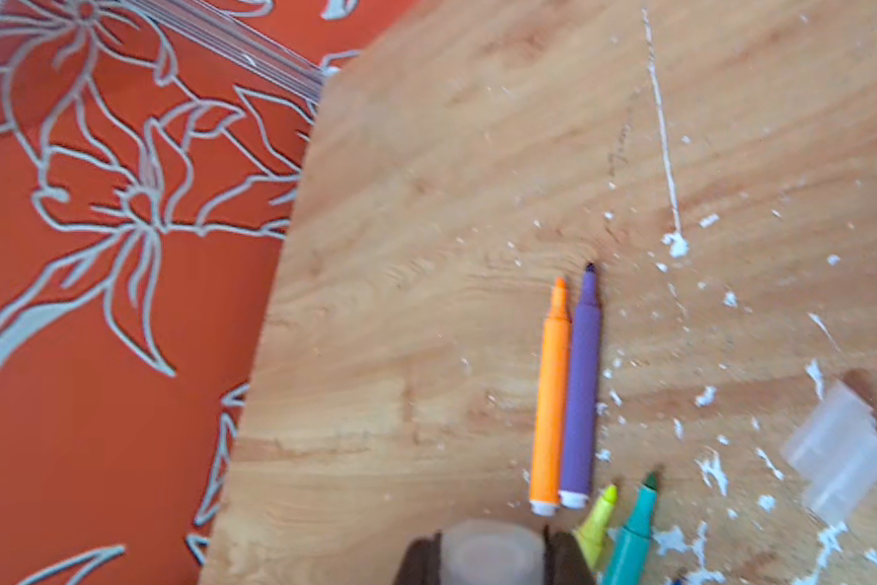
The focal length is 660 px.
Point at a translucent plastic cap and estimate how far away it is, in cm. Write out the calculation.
Pixel: (840, 453)
Edge pixels: (809, 484), (871, 412)
Apparent span = sqrt((871 - 809)**2 + (484 - 412)**2) = 95 px
Real span ~ 3.6 cm
Depth = focal length * real span / apparent span = 660 * 3.6 / 95 = 25.0 cm
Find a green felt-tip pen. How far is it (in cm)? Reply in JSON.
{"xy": [629, 548], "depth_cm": 30.4}
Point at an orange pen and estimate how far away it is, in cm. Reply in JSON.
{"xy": [550, 396], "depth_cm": 37.1}
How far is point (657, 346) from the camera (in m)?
0.345
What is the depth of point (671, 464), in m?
0.315
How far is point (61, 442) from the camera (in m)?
0.653
